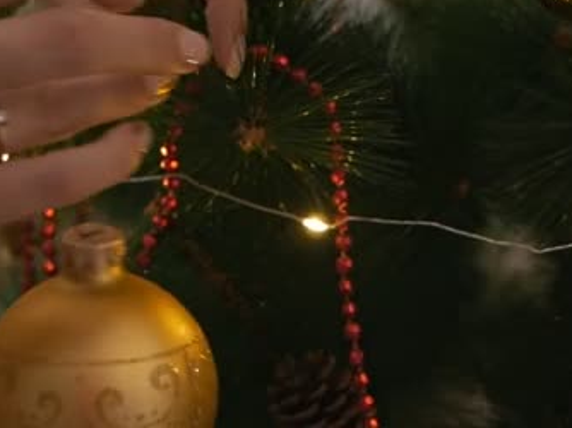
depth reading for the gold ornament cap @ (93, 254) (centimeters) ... 56
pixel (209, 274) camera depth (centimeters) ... 73
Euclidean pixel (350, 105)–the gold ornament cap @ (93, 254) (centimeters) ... 14
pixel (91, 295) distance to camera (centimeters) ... 55
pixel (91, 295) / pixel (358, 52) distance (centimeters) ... 18
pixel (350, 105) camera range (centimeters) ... 64
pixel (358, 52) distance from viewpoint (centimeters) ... 67
